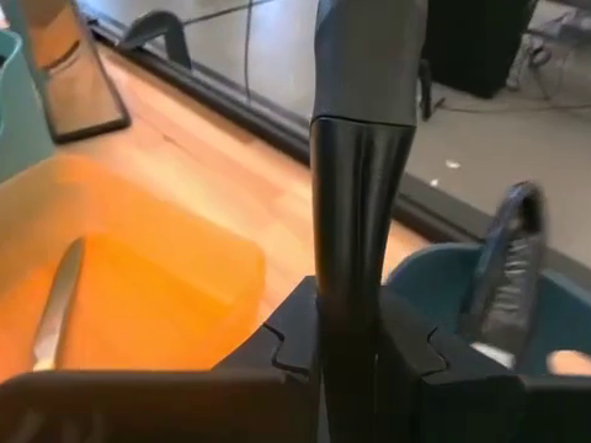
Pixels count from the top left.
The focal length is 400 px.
- How far does point (409, 313) lie from the point of view of this shot? In centimeters, please. Digits only.
= 7.9
- In three-dimensional space, how far apart are point (58, 199) and point (232, 42)? In centimeters, please. Digits only.
= 262.0
- Estimate the distance between the camera and point (58, 199). In centimeters, please. Digits only.
= 29.7
- In this image, is point (160, 52) over 40cm away from the camera? Answer yes or no.
= Yes
